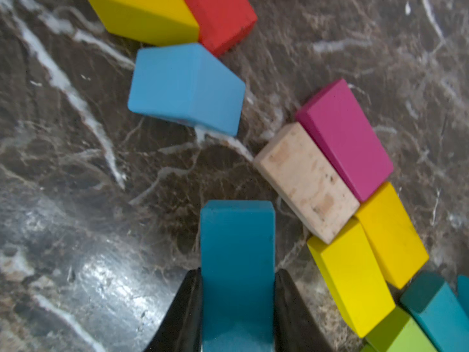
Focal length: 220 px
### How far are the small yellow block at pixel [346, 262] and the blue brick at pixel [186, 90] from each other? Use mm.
I get 121 mm.

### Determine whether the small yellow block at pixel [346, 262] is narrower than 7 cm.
yep

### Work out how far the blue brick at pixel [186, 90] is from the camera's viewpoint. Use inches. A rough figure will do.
It's about 3 in away.

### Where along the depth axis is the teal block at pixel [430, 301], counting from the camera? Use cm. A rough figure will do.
Around 14 cm.

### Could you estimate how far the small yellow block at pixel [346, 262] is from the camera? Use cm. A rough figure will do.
About 12 cm from the camera.

